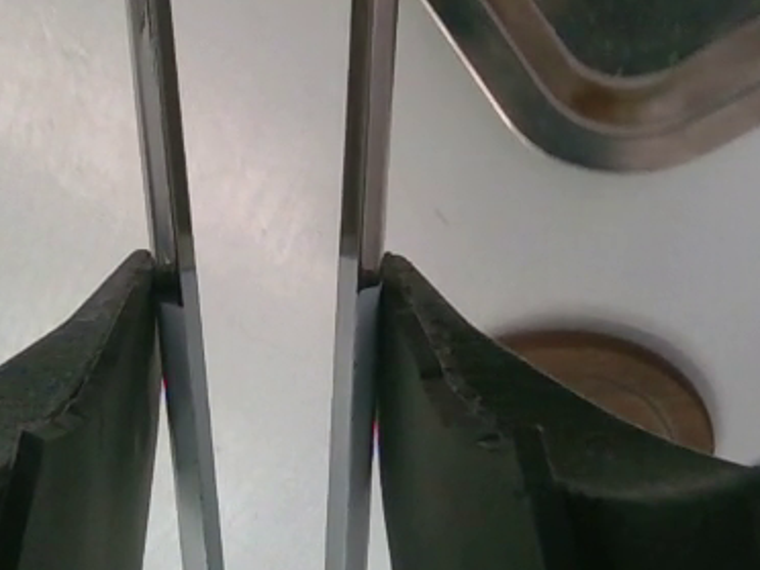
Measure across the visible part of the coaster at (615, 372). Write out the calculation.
Actual span: about 5.8 cm
Opposite edges: (538, 330), (712, 427)
Span in pixels = sqrt((712 - 538)^2 + (427 - 330)^2) = 199 px
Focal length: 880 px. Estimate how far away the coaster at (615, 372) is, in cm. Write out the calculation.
Distance from the camera = focal length * actual span / span in pixels = 880 * 5.8 / 199 = 25.6 cm
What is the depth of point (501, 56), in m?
0.207
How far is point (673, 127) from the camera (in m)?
0.209
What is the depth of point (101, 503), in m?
0.084
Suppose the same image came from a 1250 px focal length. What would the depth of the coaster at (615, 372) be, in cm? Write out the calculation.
Distance from the camera = focal length * actual span / span in pixels = 1250 * 5.8 / 199 = 36.4 cm
